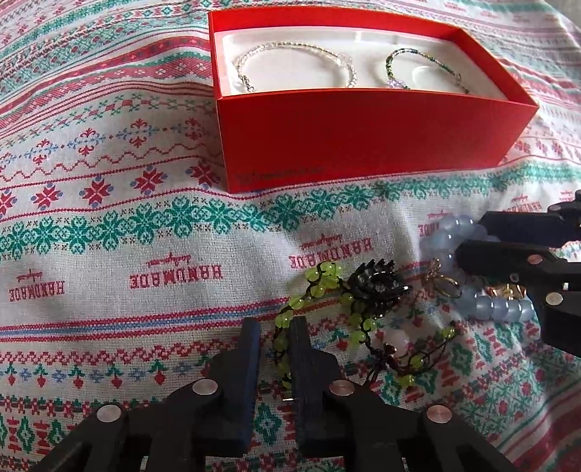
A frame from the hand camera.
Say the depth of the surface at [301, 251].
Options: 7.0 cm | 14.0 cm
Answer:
14.0 cm
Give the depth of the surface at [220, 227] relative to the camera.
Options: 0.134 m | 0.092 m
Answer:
0.134 m
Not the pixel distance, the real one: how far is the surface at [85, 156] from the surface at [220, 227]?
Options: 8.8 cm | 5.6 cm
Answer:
8.8 cm
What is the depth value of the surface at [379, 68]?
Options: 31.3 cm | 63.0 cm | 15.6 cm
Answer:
15.6 cm
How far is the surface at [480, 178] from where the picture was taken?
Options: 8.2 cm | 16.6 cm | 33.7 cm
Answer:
16.6 cm
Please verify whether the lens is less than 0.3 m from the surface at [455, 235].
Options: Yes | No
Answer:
Yes
